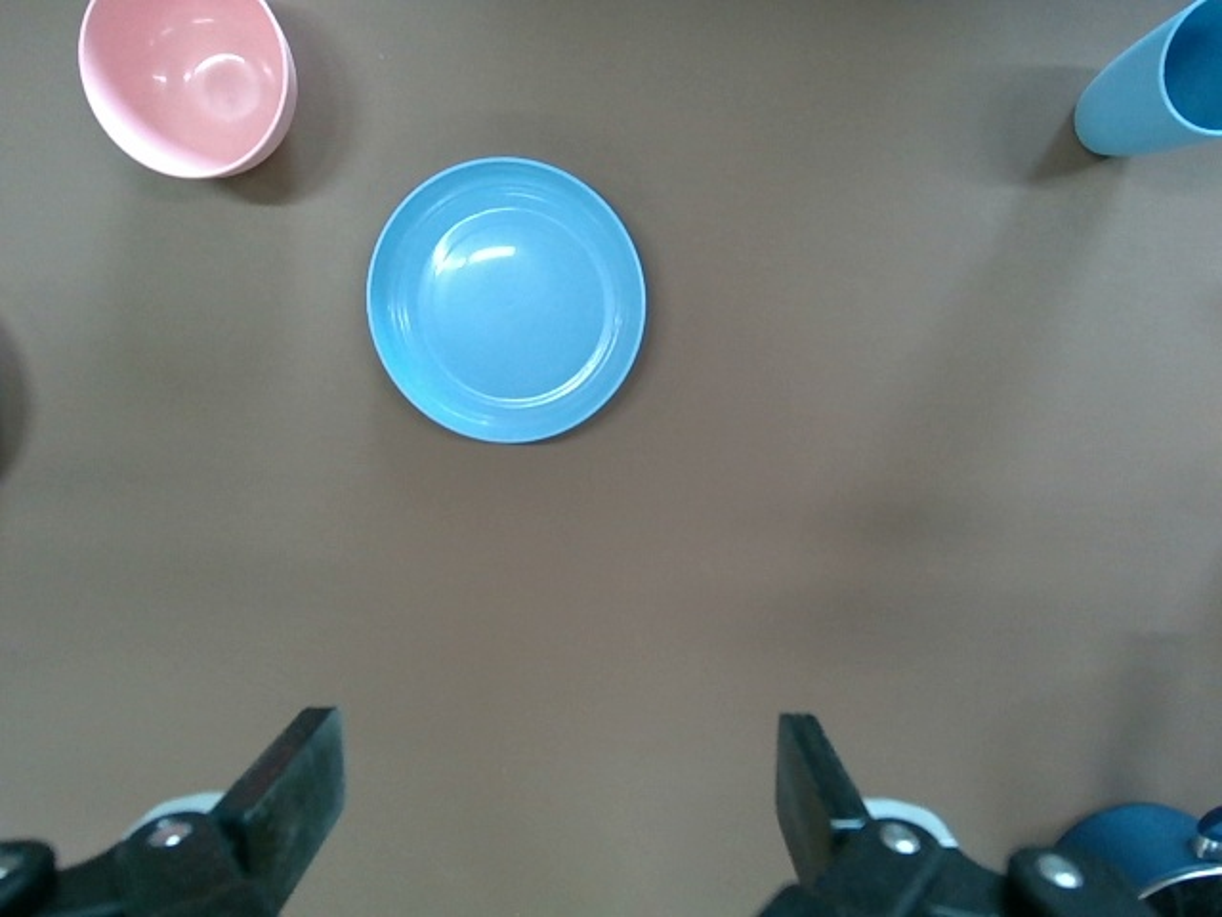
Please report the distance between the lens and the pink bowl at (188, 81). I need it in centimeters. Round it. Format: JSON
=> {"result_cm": 52}
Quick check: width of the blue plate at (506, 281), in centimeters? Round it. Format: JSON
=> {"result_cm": 20}
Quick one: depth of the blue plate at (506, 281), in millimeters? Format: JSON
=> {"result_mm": 539}
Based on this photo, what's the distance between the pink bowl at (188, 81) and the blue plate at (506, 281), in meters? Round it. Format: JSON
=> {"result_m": 0.26}
